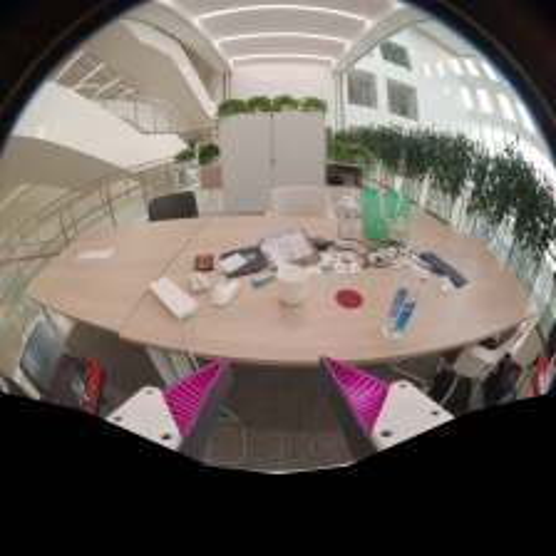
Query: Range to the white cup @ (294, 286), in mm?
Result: 610 mm
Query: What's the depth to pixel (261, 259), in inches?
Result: 33.8 in
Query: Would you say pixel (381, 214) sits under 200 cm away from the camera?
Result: yes
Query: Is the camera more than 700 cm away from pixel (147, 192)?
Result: no
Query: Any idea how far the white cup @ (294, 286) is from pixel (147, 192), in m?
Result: 4.696 m
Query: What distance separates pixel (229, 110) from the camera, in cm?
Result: 247.6 cm
